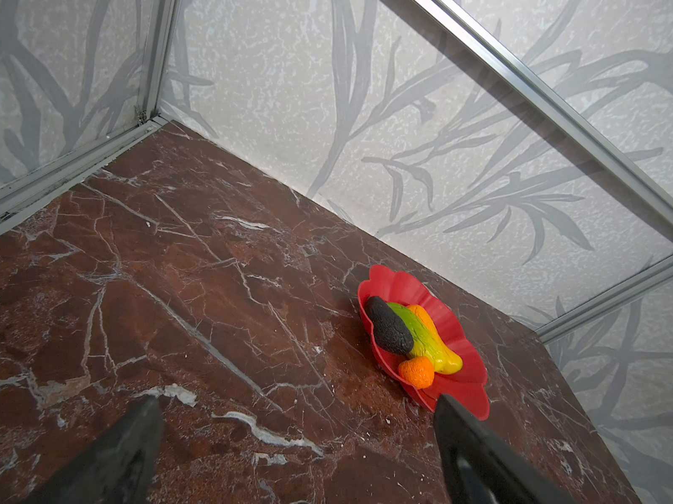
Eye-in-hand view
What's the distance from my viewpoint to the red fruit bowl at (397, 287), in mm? 538
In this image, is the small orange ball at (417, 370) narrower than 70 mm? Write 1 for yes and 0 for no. 1
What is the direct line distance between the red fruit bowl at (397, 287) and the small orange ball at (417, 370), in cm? 16.8
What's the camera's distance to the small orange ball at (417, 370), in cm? 39.9
